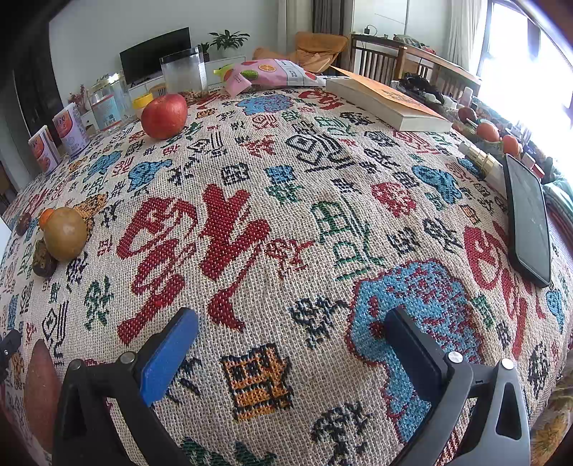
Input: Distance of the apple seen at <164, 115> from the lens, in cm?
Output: About 20.5 cm from the camera.
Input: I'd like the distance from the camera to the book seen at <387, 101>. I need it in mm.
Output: Close to 245 mm.
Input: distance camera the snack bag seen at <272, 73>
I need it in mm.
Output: The depth is 310 mm.
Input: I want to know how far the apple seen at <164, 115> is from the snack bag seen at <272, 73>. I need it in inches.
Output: Around 8.8 in.
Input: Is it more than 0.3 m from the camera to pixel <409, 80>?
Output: Yes
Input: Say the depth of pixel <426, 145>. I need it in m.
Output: The camera is 0.228 m from pixel <426, 145>.
